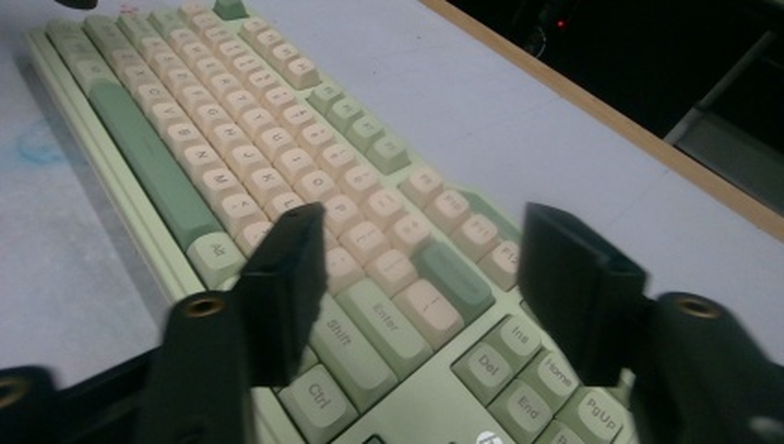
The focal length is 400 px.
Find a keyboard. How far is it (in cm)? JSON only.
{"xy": [224, 134], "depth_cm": 20.3}
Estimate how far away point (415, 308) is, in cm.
16.1
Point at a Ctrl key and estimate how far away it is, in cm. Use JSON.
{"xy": [318, 407], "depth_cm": 13.0}
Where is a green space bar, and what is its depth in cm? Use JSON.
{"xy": [189, 217], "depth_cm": 16.8}
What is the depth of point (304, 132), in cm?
21.4
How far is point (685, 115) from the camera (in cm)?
137.1
